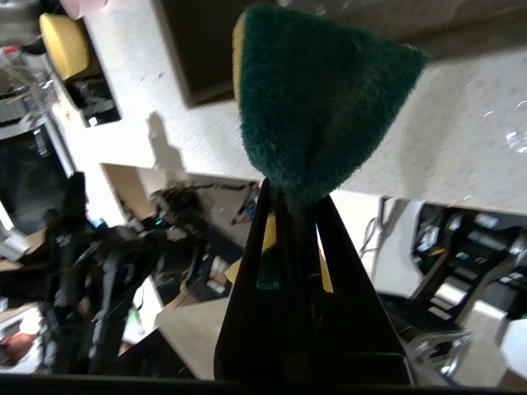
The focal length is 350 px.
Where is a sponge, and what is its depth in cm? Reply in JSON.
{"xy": [324, 77], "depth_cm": 9.4}
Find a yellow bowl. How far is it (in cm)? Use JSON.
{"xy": [68, 48], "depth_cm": 67.7}
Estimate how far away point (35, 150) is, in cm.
122.2
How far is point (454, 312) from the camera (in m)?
0.814
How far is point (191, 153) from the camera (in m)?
0.542
